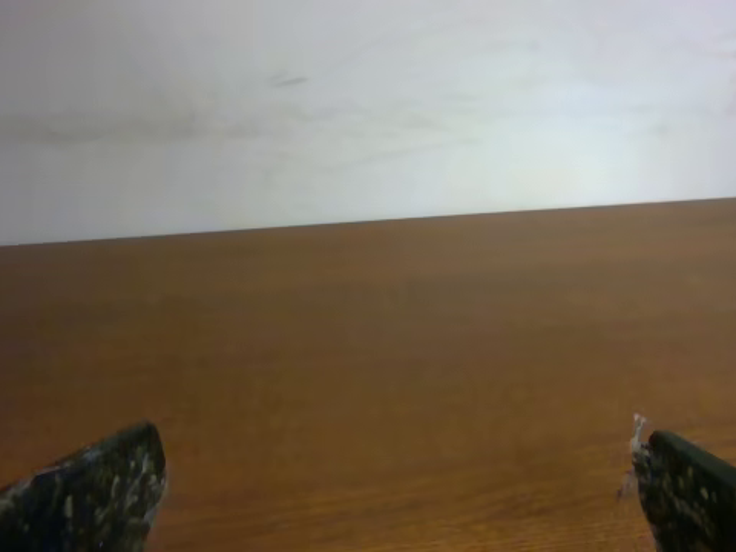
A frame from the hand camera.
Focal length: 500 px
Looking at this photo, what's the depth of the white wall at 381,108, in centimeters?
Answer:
57.7 centimetres
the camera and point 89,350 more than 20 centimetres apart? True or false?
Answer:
true
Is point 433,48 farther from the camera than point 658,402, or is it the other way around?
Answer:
point 433,48
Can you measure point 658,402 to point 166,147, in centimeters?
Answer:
55.9 centimetres
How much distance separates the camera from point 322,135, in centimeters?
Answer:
59.1 centimetres
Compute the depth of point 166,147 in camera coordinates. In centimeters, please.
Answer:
59.3 centimetres
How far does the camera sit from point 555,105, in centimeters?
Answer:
57.9 centimetres
